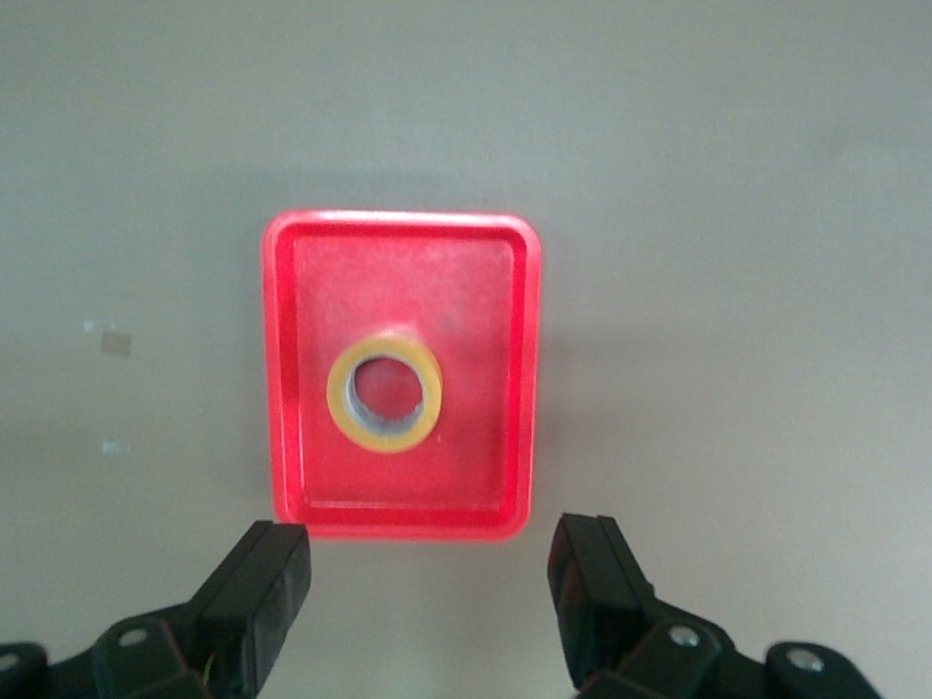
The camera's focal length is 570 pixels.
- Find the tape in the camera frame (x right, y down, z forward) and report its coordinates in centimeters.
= (-12.1, 4.8, 54.3)
